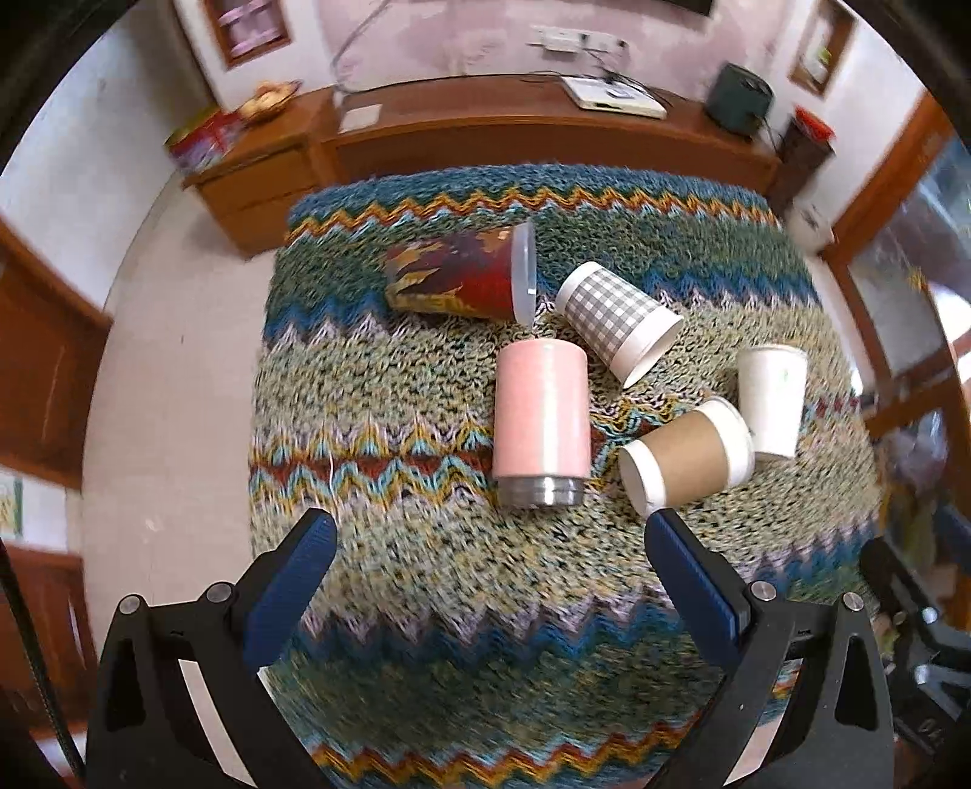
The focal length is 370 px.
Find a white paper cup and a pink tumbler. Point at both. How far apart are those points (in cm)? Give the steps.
White paper cup: pixel (771, 401), depth ~ 23.3 cm
Pink tumbler: pixel (542, 419), depth ~ 22.7 cm
Offset in the image plane ~ 19.3 cm
Depth offset = 23.3 - 22.7 = 0.6 cm
Distance = sqrt(offset in the image plane**2 + depth offset**2) = sqrt(19.3**2 + 0.6**2) = 19.3 cm
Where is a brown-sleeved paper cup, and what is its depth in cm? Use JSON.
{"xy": [689, 459], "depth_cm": 21.8}
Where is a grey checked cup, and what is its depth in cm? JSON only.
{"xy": [616, 319], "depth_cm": 24.8}
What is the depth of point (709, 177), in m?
1.101
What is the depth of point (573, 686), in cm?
22.2
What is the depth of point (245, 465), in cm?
93.7
